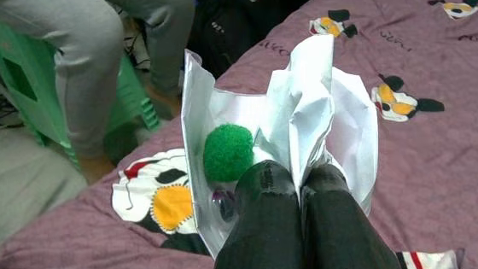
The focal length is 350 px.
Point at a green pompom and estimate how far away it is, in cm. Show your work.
Pixel: (228, 151)
Edge pixels: (228, 124), (228, 182)
Span in the image = 182 - 124 = 58 px
Real span: about 1.8 cm
Depth = focal length * real span / span in the image = 350 * 1.8 / 58 = 10.9 cm
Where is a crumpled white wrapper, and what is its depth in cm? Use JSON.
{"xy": [322, 106], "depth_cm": 8.6}
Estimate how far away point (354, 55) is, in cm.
77.1
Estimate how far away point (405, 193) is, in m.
0.49
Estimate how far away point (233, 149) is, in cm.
10.6
